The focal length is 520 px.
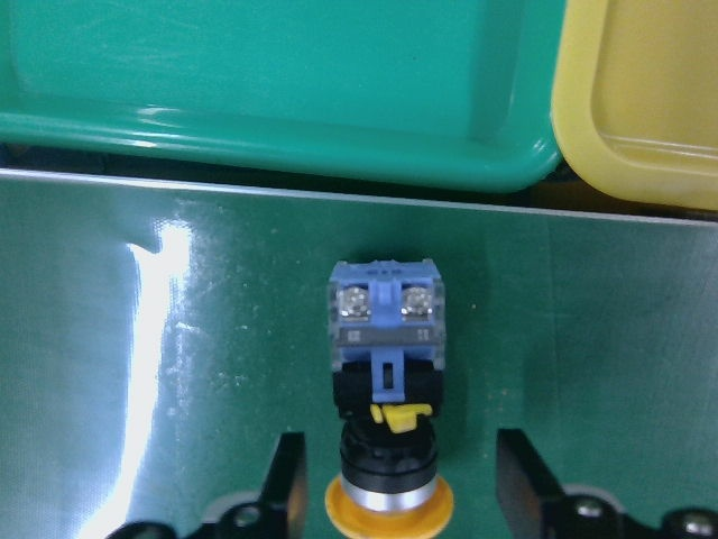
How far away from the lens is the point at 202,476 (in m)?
0.174

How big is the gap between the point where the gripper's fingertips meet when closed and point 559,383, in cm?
5.6

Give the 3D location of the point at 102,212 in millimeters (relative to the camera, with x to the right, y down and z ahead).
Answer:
(-79, -17, 160)

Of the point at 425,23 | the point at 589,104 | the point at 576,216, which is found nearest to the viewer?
the point at 576,216

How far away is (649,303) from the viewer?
0.162 metres

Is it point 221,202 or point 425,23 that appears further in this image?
point 425,23

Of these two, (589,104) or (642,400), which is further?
(589,104)

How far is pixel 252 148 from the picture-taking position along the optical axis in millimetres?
199

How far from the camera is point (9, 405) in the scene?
17.1 centimetres

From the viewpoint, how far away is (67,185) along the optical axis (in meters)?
0.159

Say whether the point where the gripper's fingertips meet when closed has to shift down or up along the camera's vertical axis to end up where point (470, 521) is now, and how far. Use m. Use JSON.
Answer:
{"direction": "down", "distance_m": 0.027}

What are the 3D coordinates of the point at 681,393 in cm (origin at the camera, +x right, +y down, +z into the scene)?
(10.2, 4.0, 16.6)

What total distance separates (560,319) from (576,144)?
0.071 metres

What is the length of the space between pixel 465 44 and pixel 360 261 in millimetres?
113

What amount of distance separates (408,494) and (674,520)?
0.197ft

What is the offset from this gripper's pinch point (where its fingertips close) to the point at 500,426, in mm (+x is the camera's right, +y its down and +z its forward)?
(33, -7, 9)

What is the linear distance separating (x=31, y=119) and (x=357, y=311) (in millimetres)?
154

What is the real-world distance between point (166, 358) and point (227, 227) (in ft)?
0.155

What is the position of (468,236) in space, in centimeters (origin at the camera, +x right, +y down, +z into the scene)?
(3.3, -1.0, 15.9)

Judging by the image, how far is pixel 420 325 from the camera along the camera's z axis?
0.141 m

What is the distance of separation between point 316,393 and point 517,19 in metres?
0.167

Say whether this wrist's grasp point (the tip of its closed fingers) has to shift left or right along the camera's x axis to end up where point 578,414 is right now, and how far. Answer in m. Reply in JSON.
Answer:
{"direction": "right", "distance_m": 0.058}

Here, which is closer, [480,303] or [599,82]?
[480,303]

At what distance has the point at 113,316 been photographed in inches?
6.50

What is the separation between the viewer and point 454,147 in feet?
0.686

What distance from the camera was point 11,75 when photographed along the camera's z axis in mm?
217

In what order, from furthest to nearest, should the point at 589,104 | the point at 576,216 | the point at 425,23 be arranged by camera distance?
the point at 425,23
the point at 589,104
the point at 576,216
